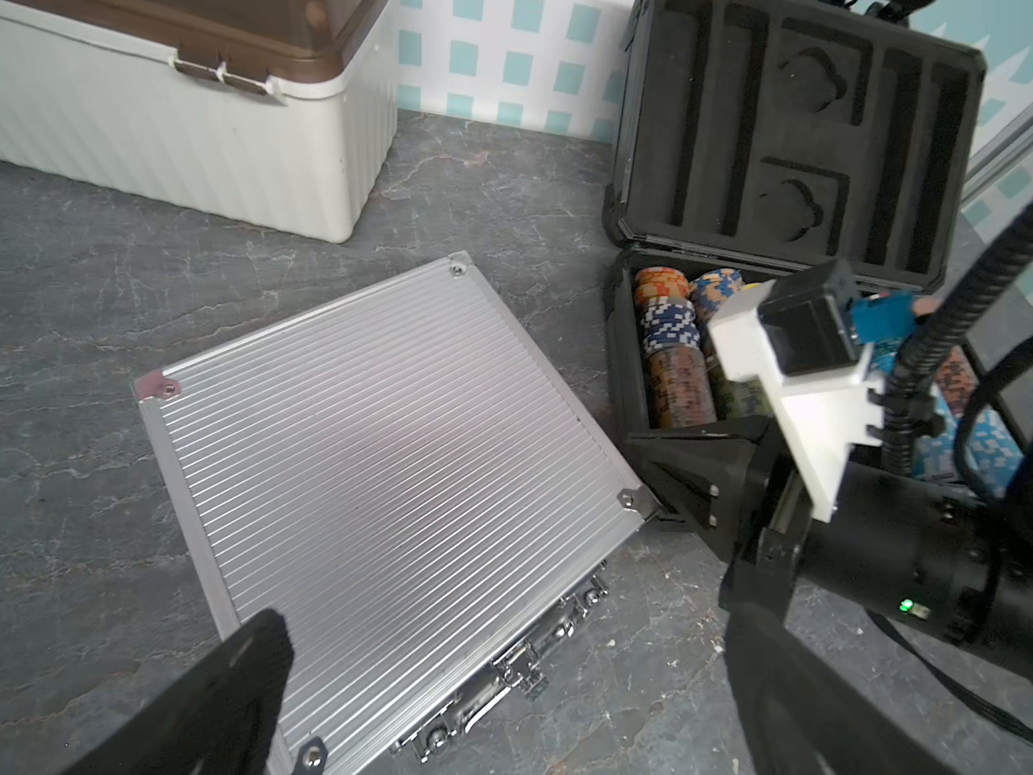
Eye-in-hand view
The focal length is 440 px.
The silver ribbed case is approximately 8 in in width.
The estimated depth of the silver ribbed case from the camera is 9 in.
